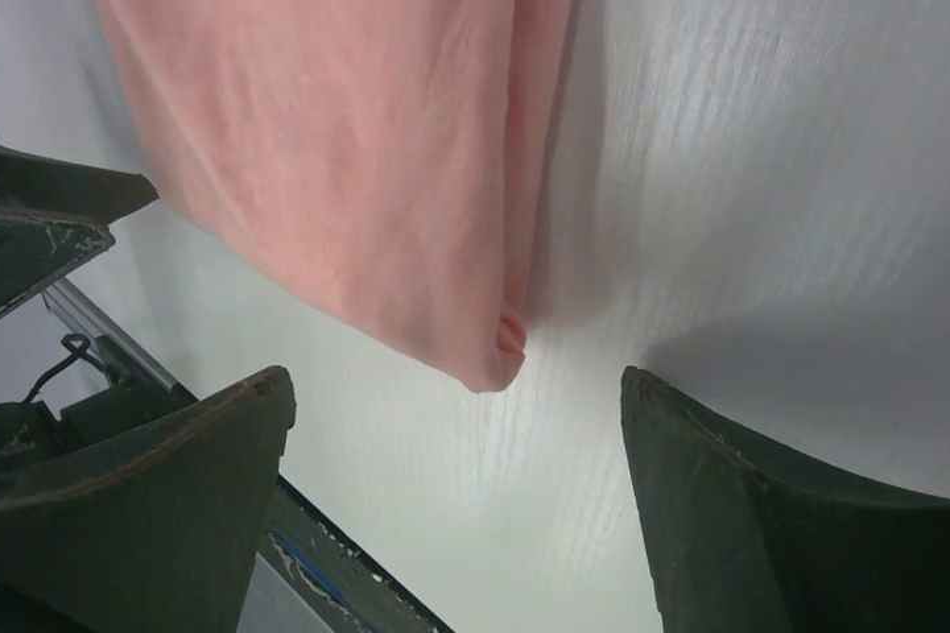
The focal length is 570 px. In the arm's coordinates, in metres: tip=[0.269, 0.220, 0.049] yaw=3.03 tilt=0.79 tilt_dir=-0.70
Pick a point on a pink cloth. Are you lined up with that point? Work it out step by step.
Pink cloth: at (341, 118)
Where the gripper would land if lowered straight down: (487, 357)
Error right in the picture ≈ -0.046 m
Error up in the picture ≈ 0.062 m
Picture right, in the arm's axes = (cos(yaw), sin(yaw)) = (cos(3.03), sin(3.03)) = (-0.994, 0.111)
Picture up, in the arm's axes = (-sin(yaw), cos(yaw)) = (-0.111, -0.994)
Move = error right · picture right + error up · picture up = -0.046 · (-0.994, 0.111) + 0.062 · (-0.111, -0.994) = (0.039, -0.067) m
New position = tip + move = (0.269, 0.220) + (0.039, -0.067) = (0.308, 0.153) m
Distance to move = √(0.039² + (-0.067)²) = 0.078 m
Lined up (within 0.02 m)? 0.078 ≥ 0.02, so no
